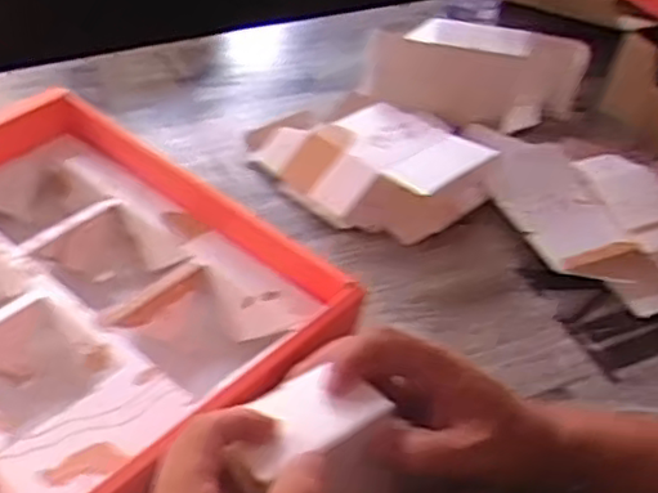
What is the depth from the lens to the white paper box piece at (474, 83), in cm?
76.1
